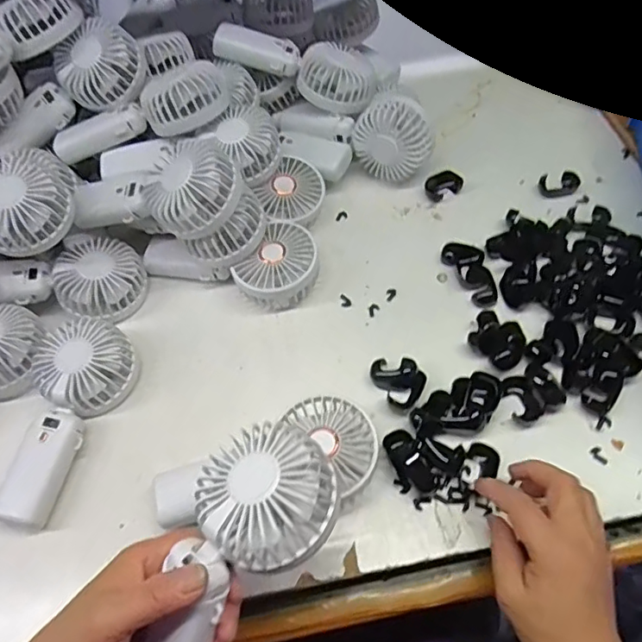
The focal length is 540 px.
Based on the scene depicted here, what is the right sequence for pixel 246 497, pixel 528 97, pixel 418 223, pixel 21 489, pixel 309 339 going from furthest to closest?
pixel 528 97
pixel 418 223
pixel 309 339
pixel 21 489
pixel 246 497

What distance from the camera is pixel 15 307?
20.60 inches

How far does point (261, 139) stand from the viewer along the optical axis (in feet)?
1.819

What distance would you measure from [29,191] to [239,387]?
25.9 centimetres

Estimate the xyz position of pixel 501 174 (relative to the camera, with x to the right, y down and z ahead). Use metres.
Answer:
(0.212, -0.172, 0.633)

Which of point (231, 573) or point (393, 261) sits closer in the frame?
point (231, 573)

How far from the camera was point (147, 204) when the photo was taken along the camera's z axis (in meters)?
0.505

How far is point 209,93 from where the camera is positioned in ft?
1.761

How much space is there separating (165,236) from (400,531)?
37.2cm

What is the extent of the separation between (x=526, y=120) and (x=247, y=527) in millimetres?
612

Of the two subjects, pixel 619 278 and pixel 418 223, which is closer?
pixel 619 278

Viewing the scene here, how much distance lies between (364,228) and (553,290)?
20.9 centimetres

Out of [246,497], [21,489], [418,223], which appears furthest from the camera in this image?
[418,223]

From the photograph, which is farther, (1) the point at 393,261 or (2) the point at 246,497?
(1) the point at 393,261

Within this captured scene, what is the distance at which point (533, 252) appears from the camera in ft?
1.803

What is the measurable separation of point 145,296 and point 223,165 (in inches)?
6.59

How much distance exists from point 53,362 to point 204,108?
28.4 centimetres

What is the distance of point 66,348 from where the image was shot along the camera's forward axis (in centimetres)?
47.8

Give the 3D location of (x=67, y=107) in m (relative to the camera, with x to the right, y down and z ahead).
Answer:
(-0.268, -0.226, 0.571)

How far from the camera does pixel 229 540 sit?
30.8cm

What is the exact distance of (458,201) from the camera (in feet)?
2.016

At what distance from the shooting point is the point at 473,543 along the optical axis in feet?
1.383

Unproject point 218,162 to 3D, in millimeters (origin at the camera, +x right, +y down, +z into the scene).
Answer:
(-93, -144, 492)
